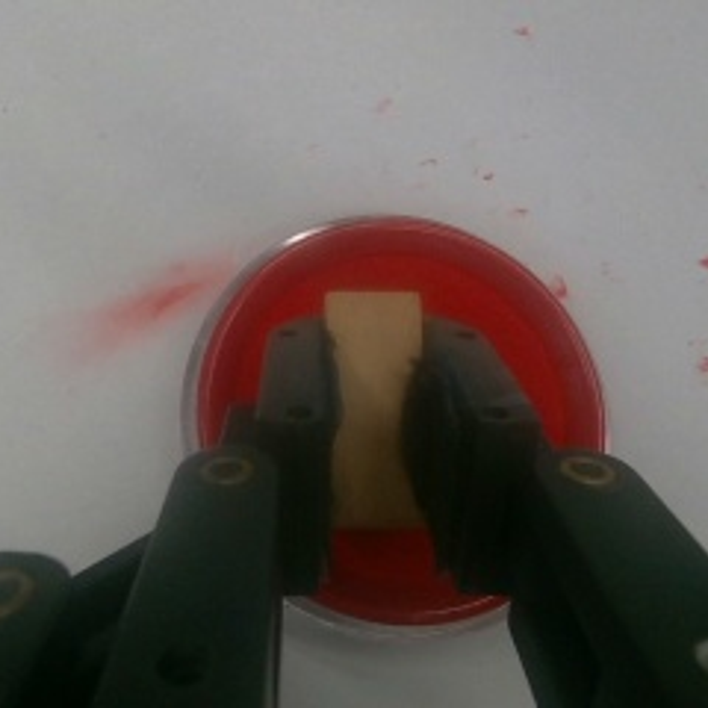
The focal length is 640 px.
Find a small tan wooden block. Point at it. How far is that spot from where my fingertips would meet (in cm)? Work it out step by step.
Where the fingertips would meet: at (368, 391), depth ≈ 11.2 cm
Small tan wooden block: at (373, 317), depth ≈ 10.2 cm
Forward = object depth − fingertip depth = 10.2 − 11.2 = -1.0 cm
Right of the fingertips ≈ 0.0 cm
Down from the fingertips ≈ -1.2 cm
Total distance = √(forward² + right² + down²) = √((-1.0)² + 0.0² + (-1.2)²) = 1.6 cm
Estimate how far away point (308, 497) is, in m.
0.08
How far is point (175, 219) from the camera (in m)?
0.14
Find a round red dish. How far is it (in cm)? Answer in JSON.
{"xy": [390, 252], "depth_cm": 12.8}
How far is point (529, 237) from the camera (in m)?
0.15
